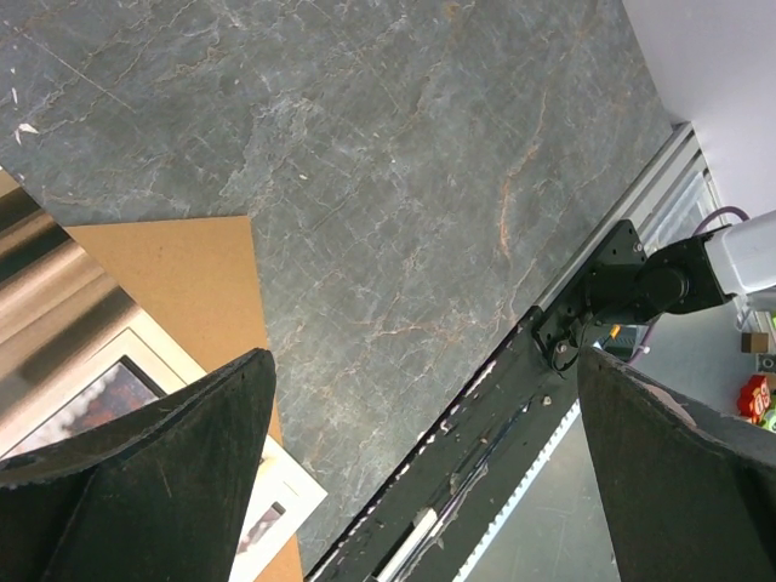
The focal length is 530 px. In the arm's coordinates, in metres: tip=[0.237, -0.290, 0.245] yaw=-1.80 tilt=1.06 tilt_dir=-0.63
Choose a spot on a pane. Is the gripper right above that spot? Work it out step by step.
Pane: at (117, 393)
Spot straight below the gripper: (220, 335)
Gap right in the picture ≈ -0.058 m
Gap up in the picture ≈ -0.033 m
Picture right, in the arm's axes = (cos(yaw), sin(yaw)) = (cos(-1.80), sin(-1.80)) = (-0.227, -0.974)
Picture up, in the arm's axes = (-sin(yaw), cos(yaw)) = (0.974, -0.227)
Move = gap right · picture right + gap up · picture up = -0.058 · (-0.227, -0.974) + (-0.033) · (0.974, -0.227) = (-0.019, 0.064) m
Goal = tip + move = (0.237, -0.290) + (-0.019, 0.064) = (0.218, -0.226) m
Length of the move = √((-0.019)² + 0.064²) = 0.067 m
Lined up (within 0.02 m)? 0.067 ≥ 0.02, so no
